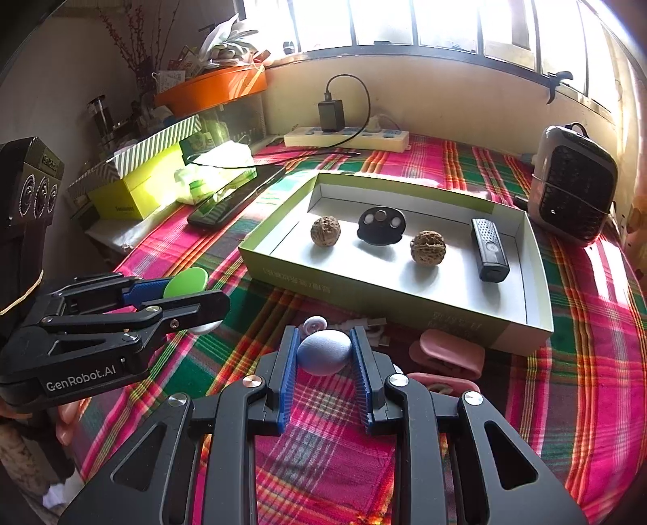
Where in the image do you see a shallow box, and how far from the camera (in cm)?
(364,294), 15.9 cm

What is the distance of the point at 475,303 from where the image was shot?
0.545ft

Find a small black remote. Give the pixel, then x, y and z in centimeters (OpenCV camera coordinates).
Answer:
(488, 248), at (14.0, -1.9, 17.5)

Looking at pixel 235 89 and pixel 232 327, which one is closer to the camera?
pixel 232 327

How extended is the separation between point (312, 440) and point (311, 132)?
511 millimetres

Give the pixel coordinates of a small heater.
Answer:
(574, 186)

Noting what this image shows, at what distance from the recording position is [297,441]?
12.1 centimetres

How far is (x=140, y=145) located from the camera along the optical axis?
0.928ft

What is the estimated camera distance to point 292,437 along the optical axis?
0.123 metres

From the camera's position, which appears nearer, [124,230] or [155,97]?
[124,230]

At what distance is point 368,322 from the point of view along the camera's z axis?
15.4cm

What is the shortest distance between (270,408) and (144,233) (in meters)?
0.381

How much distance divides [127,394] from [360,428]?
189 millimetres

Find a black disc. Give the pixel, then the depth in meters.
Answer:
(380,225), 0.219 meters

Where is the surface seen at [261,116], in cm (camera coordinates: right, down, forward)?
(-15.5, -39.8, 53.9)

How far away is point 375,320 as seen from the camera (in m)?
0.153

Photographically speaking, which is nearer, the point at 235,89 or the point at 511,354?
the point at 511,354

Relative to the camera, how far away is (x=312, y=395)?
141 mm

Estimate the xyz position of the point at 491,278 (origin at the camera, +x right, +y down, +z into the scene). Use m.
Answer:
(0.140, 0.006, 0.170)

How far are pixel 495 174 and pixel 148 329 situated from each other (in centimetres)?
47.8

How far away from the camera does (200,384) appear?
152 millimetres

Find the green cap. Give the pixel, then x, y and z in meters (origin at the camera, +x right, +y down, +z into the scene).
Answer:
[186,282], at (-0.084, 0.007, 0.138)
